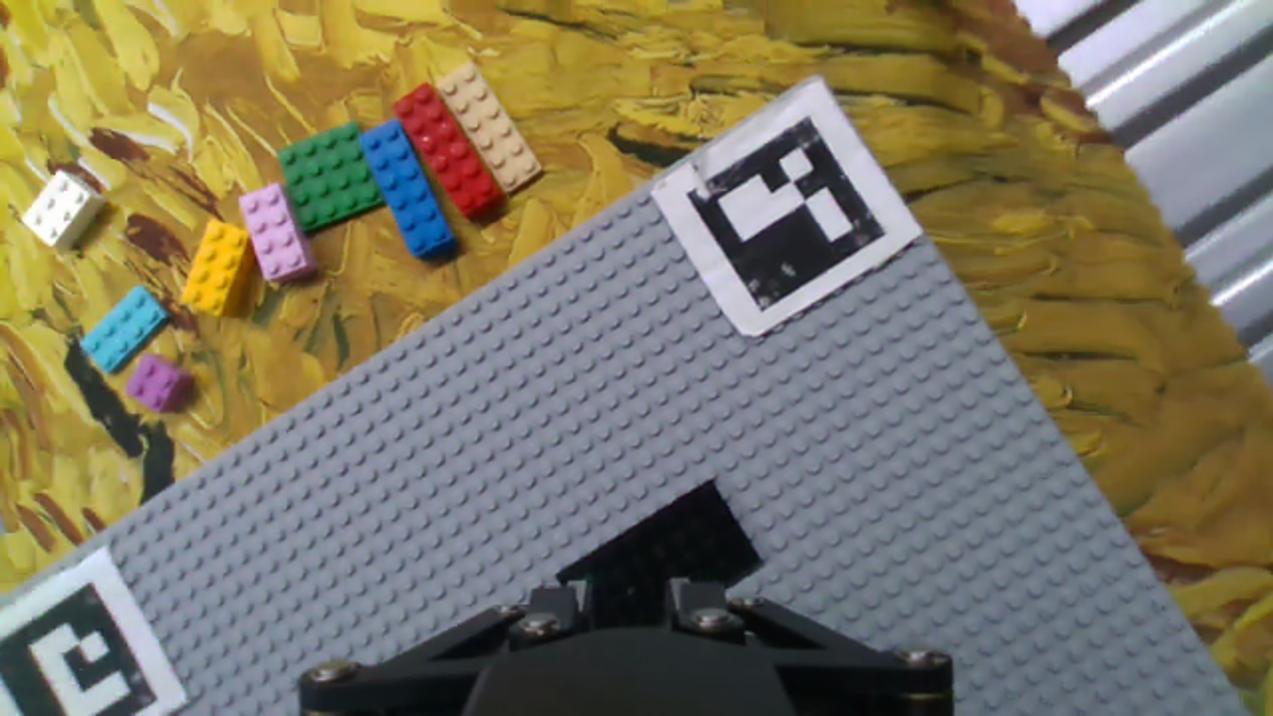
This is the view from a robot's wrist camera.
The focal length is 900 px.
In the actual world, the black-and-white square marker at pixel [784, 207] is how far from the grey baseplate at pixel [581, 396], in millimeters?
Approximately 96 mm.

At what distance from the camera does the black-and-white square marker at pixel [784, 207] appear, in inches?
The depth is 12.2 in.

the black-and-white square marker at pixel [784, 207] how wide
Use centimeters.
I'd estimate 7.0 cm.

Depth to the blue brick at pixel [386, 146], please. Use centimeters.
Roughly 31.6 cm.

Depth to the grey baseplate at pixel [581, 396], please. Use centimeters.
The depth is 31.4 cm.

